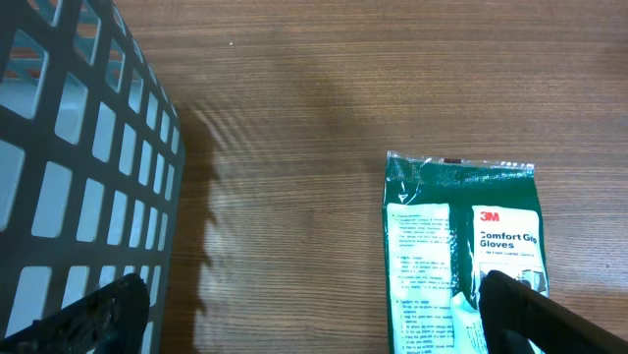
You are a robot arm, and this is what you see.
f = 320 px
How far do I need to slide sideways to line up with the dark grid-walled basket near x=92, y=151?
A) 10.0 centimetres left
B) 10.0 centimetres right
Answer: A)
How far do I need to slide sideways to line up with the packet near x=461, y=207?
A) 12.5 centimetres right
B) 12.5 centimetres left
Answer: A)
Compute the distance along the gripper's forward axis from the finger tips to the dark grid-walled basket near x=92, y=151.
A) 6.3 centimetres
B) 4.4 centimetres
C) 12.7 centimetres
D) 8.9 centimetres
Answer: A)
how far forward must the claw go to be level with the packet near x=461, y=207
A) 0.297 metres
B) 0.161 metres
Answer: B)
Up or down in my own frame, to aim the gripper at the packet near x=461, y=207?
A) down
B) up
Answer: A)
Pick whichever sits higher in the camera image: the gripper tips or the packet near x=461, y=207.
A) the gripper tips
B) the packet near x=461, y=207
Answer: B)
